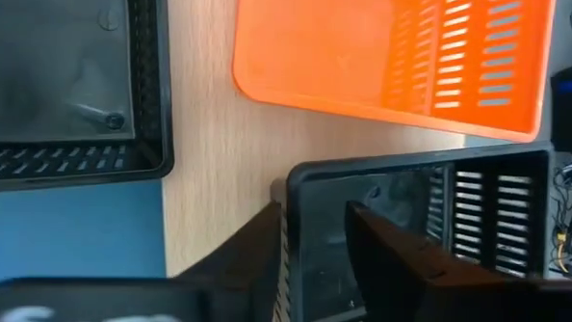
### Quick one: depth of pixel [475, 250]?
Around 7.4 in.

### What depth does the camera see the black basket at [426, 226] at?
Looks like 8.2 in.

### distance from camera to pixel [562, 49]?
Around 67.4 in.

